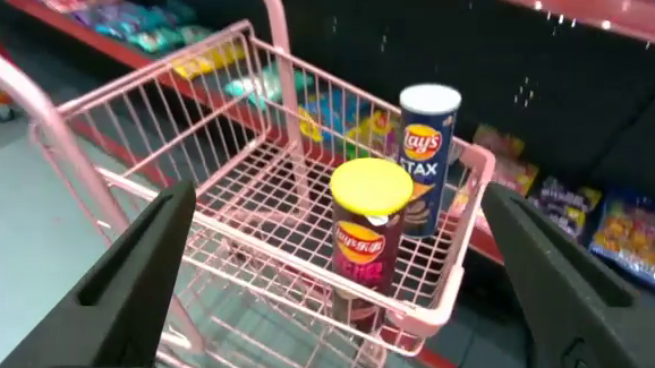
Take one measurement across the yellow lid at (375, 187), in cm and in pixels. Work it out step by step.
True size ≈ 7.0 cm
Opposite edges: (336, 168), (406, 203)
Apparent size = √((406 − 336)² + (203 − 168)²) = 78 px
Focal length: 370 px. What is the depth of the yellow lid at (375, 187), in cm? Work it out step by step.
Depth = focal length × true size / apparent size = 370 × 7.0 / 78 = 33.2 cm
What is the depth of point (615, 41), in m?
0.67
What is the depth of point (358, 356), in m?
0.97
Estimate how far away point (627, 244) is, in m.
0.69
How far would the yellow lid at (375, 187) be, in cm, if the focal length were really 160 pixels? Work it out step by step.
Depth = focal length × true size / apparent size = 160 × 7.0 / 78 = 14.4 cm
